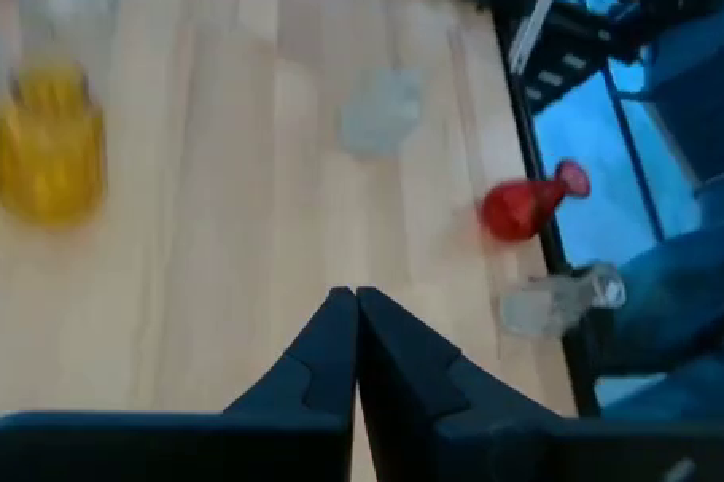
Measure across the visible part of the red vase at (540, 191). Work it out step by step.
Physical span ≈ 11.0 cm
Edges: (488, 231), (577, 164)
Span in the image = sqrt((577 - 488)^2 + (231 - 164)^2) = 111 px
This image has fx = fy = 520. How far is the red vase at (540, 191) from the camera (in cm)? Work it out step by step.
Distance from the camera = focal length * physical span / span in the image = 520 * 11.0 / 111 = 51.5 cm
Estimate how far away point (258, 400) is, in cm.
6.1
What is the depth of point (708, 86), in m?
2.761
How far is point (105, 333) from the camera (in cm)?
31.5
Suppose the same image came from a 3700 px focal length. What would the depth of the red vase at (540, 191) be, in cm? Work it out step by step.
Distance from the camera = focal length * physical span / span in the image = 3700 * 11.0 / 111 = 366.7 cm
